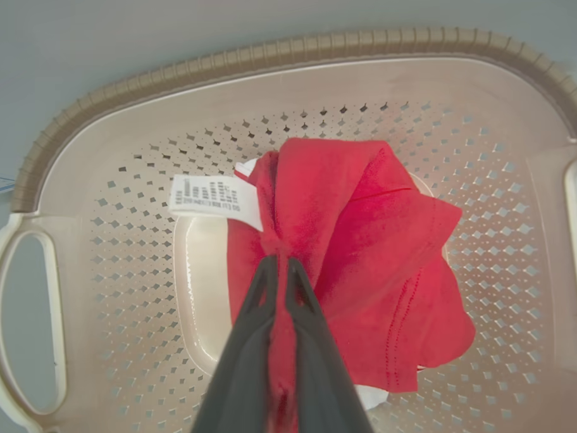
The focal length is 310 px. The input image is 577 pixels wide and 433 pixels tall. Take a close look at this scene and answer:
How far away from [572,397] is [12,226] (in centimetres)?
29.1

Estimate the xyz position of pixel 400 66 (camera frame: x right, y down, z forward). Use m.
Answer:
(0.056, -0.075, 0.158)

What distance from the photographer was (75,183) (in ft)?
0.563

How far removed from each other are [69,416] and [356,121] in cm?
23.7

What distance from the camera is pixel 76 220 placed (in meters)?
0.178

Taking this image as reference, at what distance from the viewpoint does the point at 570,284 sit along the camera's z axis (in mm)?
158

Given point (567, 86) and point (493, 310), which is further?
point (493, 310)

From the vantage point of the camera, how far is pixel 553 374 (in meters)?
0.160

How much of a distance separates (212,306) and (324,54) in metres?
0.188

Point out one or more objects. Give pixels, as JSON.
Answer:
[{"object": "red clothes", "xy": [366, 242]}, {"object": "cream basket", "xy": [316, 45]}]

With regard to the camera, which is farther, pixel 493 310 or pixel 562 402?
pixel 493 310

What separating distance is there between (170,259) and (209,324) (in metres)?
0.060

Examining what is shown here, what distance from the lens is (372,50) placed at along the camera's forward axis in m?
0.152

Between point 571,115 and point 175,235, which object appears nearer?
point 571,115

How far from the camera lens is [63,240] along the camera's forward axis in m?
0.169

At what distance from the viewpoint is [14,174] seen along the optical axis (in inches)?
7.85

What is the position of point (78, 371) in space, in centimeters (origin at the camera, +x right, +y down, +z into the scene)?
(-12.1, 9.0, 16.7)

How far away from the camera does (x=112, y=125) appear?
16.5 cm
